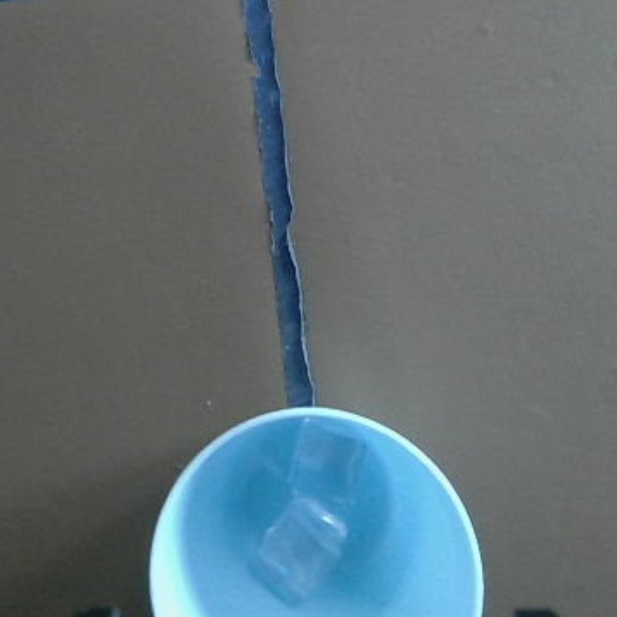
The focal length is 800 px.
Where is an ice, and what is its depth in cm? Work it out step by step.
Pixel: (301, 545)
Opposite edges: (270, 587), (329, 512)
Span in pixels = √((329 − 270)² + (587 − 512)²) = 95 px
Real span ≈ 3.0 cm
Depth = focal length × real span / span in pixels = 800 × 3.0 / 95 = 25.3 cm
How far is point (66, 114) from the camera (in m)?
0.292
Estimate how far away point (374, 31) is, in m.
0.286
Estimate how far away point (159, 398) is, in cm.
27.7
